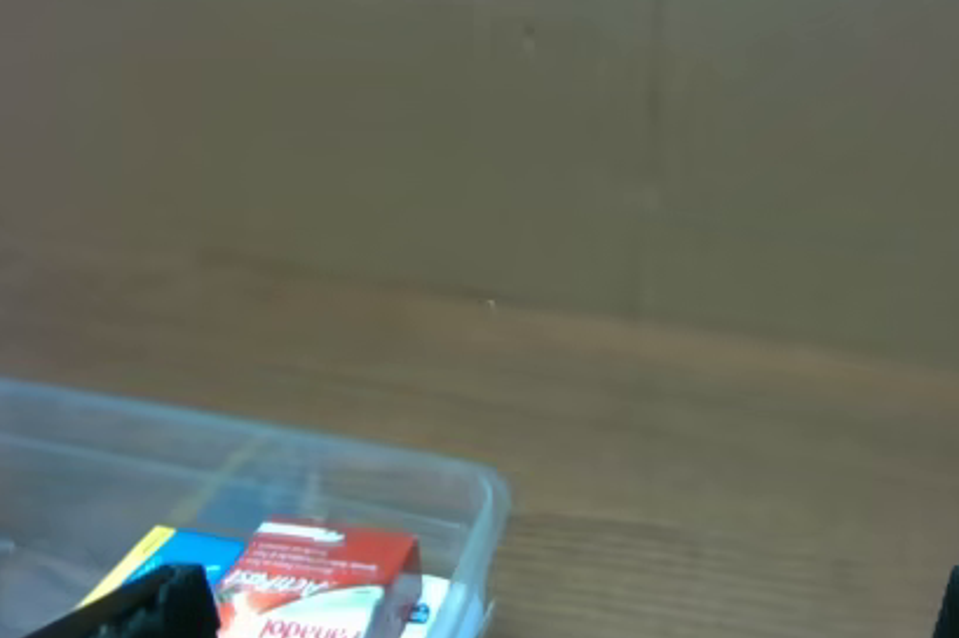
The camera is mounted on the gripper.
Query: Distance the end effector must still advance to draw even with the container at (73, 467)?
Result: That'd be 24.5 cm.
Query: gripper to the container at (73, 467): go left or go right?
Result: My answer: left.
